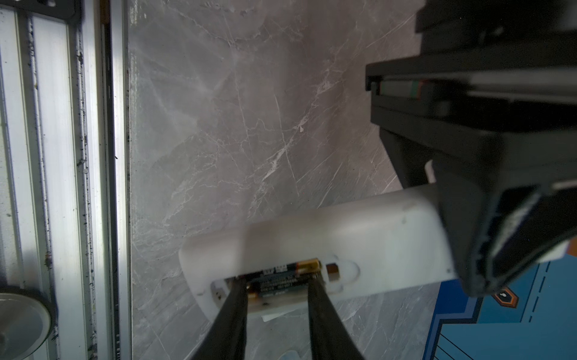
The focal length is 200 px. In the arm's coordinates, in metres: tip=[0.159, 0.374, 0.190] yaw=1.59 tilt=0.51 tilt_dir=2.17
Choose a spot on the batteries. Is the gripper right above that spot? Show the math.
Batteries: pixel (285, 277)
Where the gripper would land: (277, 287)
Gap right in the image: about 0.003 m
Gap up in the image: about 0.004 m
Image right, in the arm's axes = (cos(yaw), sin(yaw)) = (cos(1.59), sin(1.59)) = (-0.019, 1.000)
Image up, in the arm's axes = (-sin(yaw), cos(yaw)) = (-1.000, -0.019)
Move = gap right * image right + gap up * image up = 0.003 * (-0.019, 1.000) + 0.004 * (-1.000, -0.019) = (-0.004, 0.003) m
New position = tip + move = (0.159, 0.374) + (-0.004, 0.003) = (0.155, 0.377) m
Length of the move = sqrt((-0.004)^2 + 0.003^2) = 0.005 m
Lined up (within 0.02 m)? 0.005 < 0.02, so yes
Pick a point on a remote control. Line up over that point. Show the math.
Remote control: pixel (343, 233)
Where the gripper would land: (277, 287)
Gap right in the image: about 0.024 m
Gap up in the image: about 0.028 m
Image right, in the arm's axes = (cos(yaw), sin(yaw)) = (cos(1.59), sin(1.59)) = (-0.019, 1.000)
Image up, in the arm's axes = (-sin(yaw), cos(yaw)) = (-1.000, -0.019)
Move = gap right * image right + gap up * image up = 0.024 * (-0.019, 1.000) + 0.028 * (-1.000, -0.019) = (-0.028, 0.023) m
New position = tip + move = (0.159, 0.374) + (-0.028, 0.023) = (0.131, 0.397) m
Length of the move = sqrt((-0.028)^2 + 0.023^2) = 0.036 m
Already lined up (within 0.02 m)? 0.036 >= 0.02, so no
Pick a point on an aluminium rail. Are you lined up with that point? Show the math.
Aluminium rail: pixel (62, 156)
Where the gripper would land: (277, 287)
Gap right in the image: about -0.135 m
Gap up in the image: about 0.047 m
Image right, in the arm's axes = (cos(yaw), sin(yaw)) = (cos(1.59), sin(1.59)) = (-0.019, 1.000)
Image up, in the arm's axes = (-sin(yaw), cos(yaw)) = (-1.000, -0.019)
Move = gap right * image right + gap up * image up = -0.135 * (-0.019, 1.000) + 0.047 * (-1.000, -0.019) = (-0.044, -0.136) m
New position = tip + move = (0.159, 0.374) + (-0.044, -0.136) = (0.115, 0.238) m
Length of the move = sqrt((-0.044)^2 + (-0.136)^2) = 0.143 m
Lined up (within 0.02 m)? 0.143 >= 0.02, so no
